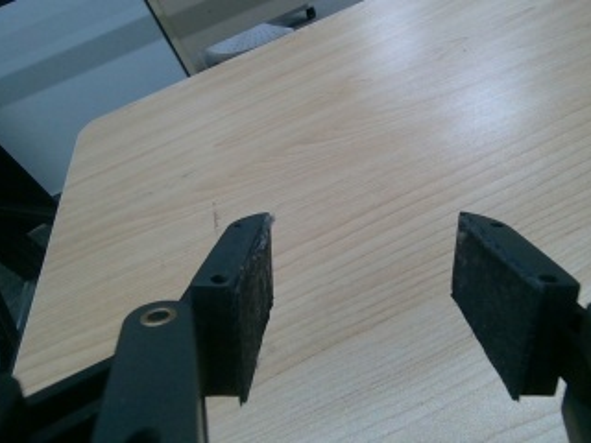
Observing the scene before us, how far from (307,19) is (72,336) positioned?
2092mm

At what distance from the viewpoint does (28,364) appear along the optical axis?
267 millimetres

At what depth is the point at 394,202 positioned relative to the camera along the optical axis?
25.6 centimetres

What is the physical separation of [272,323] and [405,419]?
8.7 cm

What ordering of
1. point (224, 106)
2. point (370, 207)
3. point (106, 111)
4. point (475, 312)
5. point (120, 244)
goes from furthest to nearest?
point (106, 111), point (224, 106), point (120, 244), point (370, 207), point (475, 312)

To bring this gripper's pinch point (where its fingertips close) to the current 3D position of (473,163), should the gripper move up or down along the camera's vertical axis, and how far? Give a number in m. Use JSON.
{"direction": "up", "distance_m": 0.046}

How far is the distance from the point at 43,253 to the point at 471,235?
158.9 centimetres

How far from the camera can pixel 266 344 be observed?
0.218 metres

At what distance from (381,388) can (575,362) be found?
0.422 ft

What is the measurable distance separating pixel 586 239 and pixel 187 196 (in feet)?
0.913

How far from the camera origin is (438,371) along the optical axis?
17.8cm

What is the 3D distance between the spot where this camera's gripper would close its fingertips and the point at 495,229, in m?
0.038

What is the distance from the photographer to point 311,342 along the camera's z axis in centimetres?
21.0

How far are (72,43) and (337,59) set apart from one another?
1.155m

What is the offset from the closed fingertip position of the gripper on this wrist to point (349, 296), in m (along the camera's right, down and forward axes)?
(0.013, 0.034, 0.108)

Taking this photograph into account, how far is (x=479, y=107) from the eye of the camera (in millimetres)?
290

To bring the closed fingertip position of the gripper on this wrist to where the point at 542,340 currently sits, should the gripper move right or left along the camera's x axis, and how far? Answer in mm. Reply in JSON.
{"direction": "right", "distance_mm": 27}

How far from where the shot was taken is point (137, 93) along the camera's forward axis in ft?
4.549

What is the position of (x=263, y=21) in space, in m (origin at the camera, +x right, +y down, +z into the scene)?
(-0.113, -0.712, 1.429)

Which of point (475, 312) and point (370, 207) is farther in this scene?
point (370, 207)

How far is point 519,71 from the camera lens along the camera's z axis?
0.303 metres

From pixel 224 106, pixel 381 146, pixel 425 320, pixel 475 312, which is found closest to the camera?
pixel 475 312

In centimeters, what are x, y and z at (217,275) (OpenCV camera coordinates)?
(-1.5, 1.0, 7.7)

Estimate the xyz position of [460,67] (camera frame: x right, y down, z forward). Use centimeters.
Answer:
(14.1, -13.2, 33.3)

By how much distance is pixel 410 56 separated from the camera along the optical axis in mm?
371

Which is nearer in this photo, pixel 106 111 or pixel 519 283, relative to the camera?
pixel 519 283

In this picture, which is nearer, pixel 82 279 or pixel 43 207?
pixel 82 279
